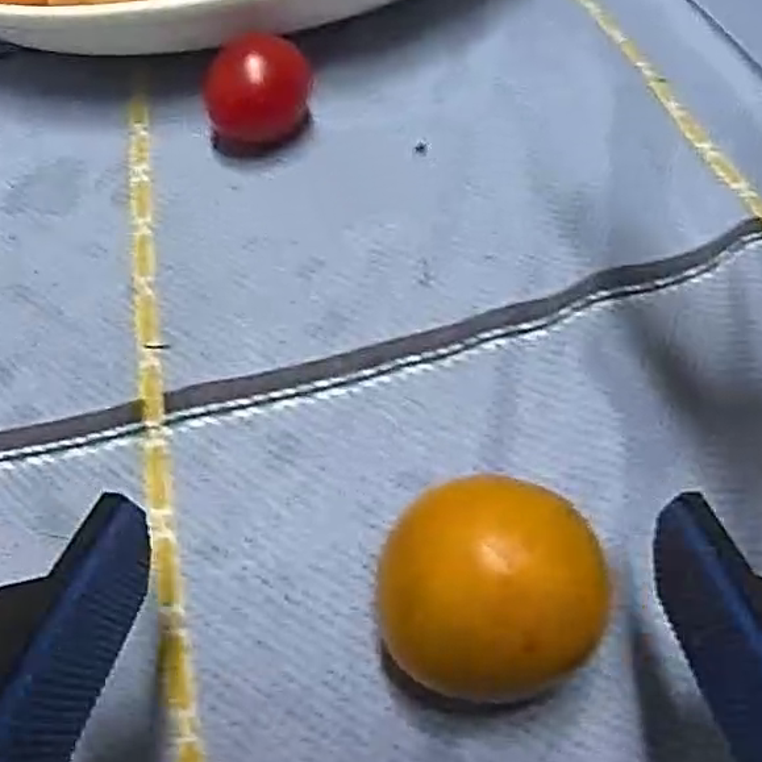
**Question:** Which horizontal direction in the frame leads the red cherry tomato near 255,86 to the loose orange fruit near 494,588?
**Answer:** right

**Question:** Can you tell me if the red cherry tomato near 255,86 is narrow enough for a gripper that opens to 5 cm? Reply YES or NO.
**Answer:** YES

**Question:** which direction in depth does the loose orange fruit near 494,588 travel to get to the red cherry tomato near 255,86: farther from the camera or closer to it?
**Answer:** farther

